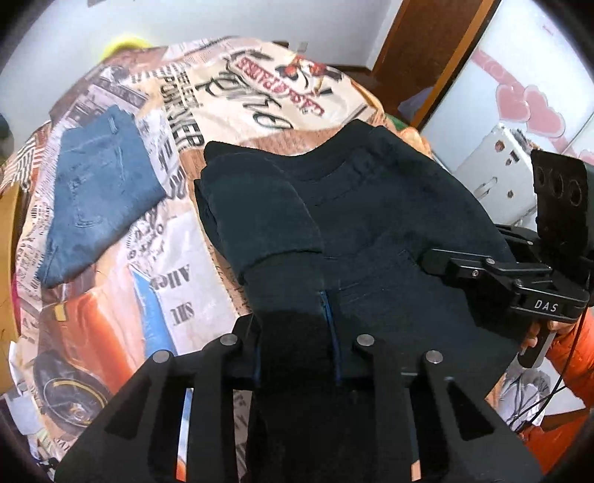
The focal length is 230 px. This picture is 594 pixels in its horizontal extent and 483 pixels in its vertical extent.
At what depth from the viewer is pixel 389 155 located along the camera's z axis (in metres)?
0.167

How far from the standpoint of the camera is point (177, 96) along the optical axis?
0.362 meters

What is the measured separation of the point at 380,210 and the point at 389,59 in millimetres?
2304

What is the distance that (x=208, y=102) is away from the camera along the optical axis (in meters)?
0.322

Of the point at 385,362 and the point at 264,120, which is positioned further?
the point at 264,120

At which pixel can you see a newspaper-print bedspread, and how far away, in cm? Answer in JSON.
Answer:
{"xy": [178, 282], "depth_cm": 18.5}

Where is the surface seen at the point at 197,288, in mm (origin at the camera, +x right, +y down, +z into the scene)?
(-89, 43, 185)

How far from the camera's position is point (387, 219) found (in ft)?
0.515

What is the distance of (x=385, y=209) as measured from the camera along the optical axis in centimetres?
15.9

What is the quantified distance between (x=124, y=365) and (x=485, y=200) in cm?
117.9

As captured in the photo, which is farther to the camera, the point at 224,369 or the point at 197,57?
the point at 197,57

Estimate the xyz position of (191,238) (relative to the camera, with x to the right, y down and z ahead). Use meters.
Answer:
(-0.105, -0.001, 0.208)

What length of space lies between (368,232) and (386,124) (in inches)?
14.17

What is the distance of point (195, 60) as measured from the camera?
0.391 m

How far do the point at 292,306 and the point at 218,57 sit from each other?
59.4 cm

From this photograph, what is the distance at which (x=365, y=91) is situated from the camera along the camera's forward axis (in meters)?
0.432

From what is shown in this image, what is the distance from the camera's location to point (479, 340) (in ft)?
0.342

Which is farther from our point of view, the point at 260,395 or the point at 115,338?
the point at 115,338
